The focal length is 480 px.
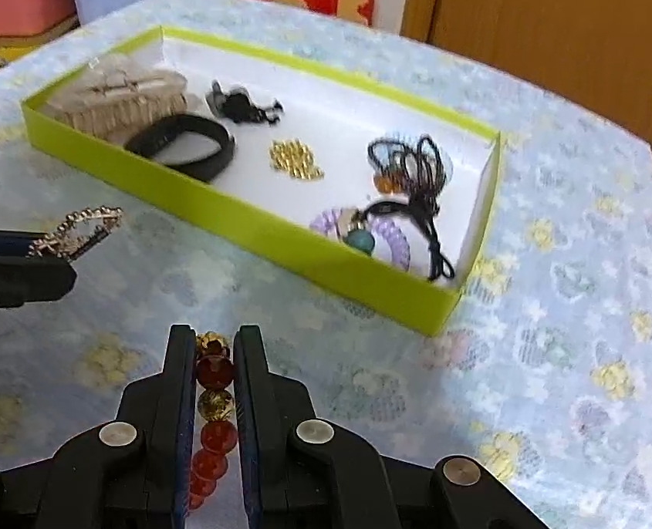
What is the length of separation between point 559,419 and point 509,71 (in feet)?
3.34

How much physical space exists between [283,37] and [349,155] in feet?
0.64

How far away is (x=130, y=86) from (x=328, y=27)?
253 millimetres

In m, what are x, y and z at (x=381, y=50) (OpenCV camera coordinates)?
(0.061, -0.202, 0.424)

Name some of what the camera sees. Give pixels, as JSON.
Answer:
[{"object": "red bead bracelet", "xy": [214, 414]}]

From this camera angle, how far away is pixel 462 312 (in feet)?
0.76

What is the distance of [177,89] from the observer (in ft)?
0.88

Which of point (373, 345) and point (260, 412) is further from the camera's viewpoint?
point (373, 345)

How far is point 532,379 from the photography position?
0.699 ft

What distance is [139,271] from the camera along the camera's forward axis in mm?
215

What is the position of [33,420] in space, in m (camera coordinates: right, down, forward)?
(-0.112, 0.066, 0.156)

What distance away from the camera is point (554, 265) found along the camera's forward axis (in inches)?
10.50

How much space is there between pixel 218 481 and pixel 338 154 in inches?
8.14

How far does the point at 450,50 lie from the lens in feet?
3.24

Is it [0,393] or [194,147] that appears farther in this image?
[194,147]

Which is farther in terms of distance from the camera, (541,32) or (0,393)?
(541,32)

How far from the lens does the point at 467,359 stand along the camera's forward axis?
21.5 centimetres

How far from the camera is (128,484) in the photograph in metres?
0.07
